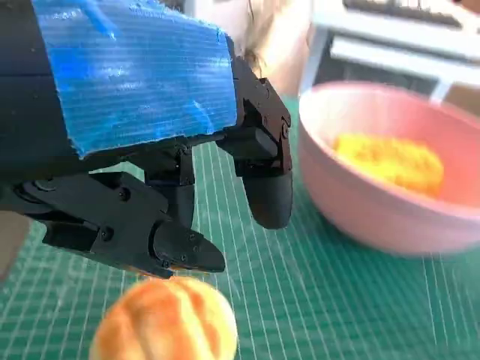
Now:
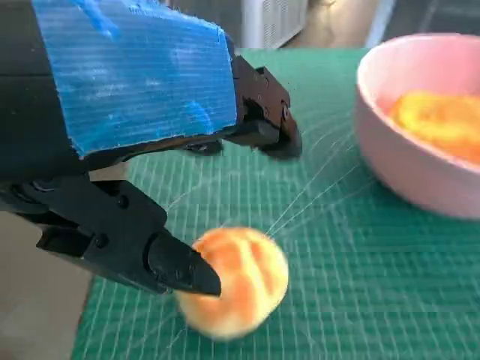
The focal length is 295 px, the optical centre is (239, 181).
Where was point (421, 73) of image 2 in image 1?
[354, 118]
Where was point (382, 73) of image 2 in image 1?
[321, 115]
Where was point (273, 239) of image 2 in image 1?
[217, 288]
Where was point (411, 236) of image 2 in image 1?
[360, 276]
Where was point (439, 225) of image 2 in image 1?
[383, 263]
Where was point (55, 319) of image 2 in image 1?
out of view
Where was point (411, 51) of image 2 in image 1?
[344, 97]
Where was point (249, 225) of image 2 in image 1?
[189, 273]
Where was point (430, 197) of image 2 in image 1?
[376, 234]
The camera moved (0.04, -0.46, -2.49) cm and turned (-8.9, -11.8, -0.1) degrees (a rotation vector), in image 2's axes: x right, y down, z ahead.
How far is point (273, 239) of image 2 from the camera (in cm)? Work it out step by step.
In image 1: (217, 288)
Lens distortion: small
Corrected for the turn = (217, 288) rotated by (8.9, 11.8, 0.1) degrees = (278, 239)
Disparity in x = 278 − 273 = 5 px, too small to triangulate
Depth by eye ≈ 25.3 cm
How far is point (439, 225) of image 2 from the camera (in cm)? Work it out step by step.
In image 1: (383, 263)
Lens distortion: small
Corrected for the turn = (383, 263) rotated by (8.9, 11.8, 0.1) degrees = (461, 223)
Disparity in x = 461 − 439 = 22 px
Pixels from centre = 461 − 239 = 222 px
Depth = (focal length × move right − pixels from centre × move ahead) / disparity = (295 × 0.04 − 222 × (-2.49)) / 22 = (11.8 − (-552.78)) / 22 = 564.58 / 22 = 25.7 cm
